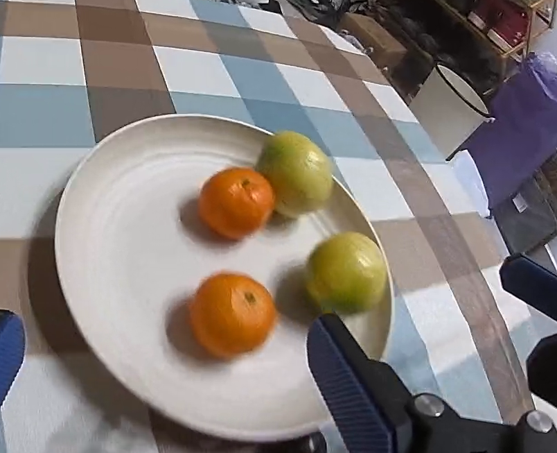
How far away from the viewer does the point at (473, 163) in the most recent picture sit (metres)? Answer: 1.360 meters
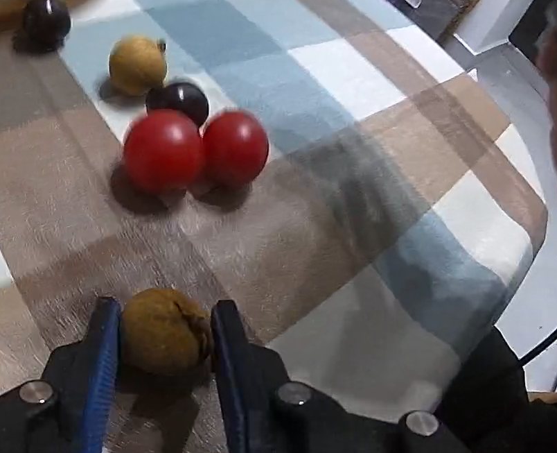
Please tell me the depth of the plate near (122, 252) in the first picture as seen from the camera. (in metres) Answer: 0.210 meters
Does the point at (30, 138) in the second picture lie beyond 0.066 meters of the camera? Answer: yep
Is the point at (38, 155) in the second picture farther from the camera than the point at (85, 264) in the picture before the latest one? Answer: nope
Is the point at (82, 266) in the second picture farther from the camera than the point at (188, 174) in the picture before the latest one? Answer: nope
